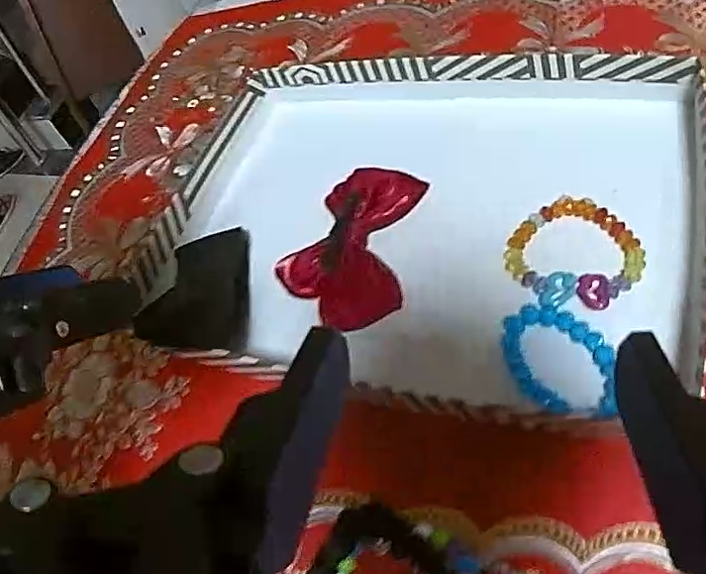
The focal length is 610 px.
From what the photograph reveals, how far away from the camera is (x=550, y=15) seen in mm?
426

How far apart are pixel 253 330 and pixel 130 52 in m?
0.932

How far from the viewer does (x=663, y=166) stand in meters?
0.311

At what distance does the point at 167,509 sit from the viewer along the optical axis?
0.081 m

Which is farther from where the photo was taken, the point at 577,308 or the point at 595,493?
the point at 577,308

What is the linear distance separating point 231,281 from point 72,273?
127mm

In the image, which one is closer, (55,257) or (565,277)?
(565,277)

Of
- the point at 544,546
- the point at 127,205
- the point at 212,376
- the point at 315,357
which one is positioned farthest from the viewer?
the point at 127,205

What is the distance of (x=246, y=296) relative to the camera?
1.227ft

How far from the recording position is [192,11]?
66.4 centimetres

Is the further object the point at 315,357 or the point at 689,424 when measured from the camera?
the point at 315,357

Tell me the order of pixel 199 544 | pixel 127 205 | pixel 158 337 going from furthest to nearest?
1. pixel 127 205
2. pixel 158 337
3. pixel 199 544

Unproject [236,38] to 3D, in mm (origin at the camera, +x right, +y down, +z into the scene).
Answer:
(-128, -248, 581)

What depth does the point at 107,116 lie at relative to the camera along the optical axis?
59.5 centimetres

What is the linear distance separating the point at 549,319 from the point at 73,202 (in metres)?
0.434

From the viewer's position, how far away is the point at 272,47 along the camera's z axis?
54.2 cm

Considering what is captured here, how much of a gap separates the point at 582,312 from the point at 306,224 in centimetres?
18.5

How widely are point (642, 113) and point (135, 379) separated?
0.367m

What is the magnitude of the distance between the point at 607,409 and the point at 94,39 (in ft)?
3.841

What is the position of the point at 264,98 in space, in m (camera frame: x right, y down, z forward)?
(-0.074, -0.147, 0.466)

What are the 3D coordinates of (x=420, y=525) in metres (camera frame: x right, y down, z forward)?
(0.025, 0.106, 0.253)

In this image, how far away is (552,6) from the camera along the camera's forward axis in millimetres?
432

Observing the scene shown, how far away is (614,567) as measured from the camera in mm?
221
